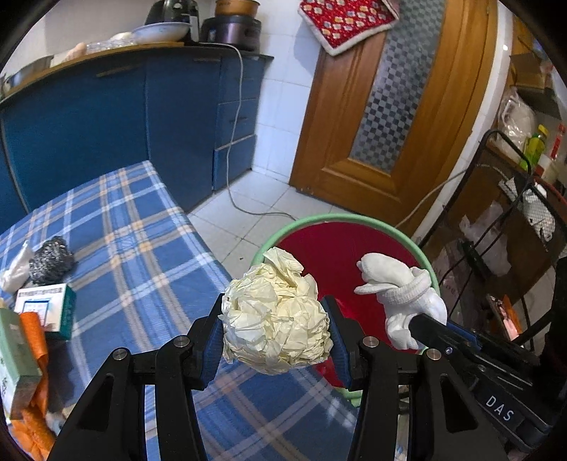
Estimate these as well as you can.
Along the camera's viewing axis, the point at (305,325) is 9.1 cm out.
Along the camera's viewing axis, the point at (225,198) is 118.4 cm out.
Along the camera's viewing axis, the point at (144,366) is 6.4 cm out.
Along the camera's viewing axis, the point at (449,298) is 40.5 cm out.
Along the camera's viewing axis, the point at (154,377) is 6.3 cm out.
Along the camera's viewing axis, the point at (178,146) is 74.9 cm out.
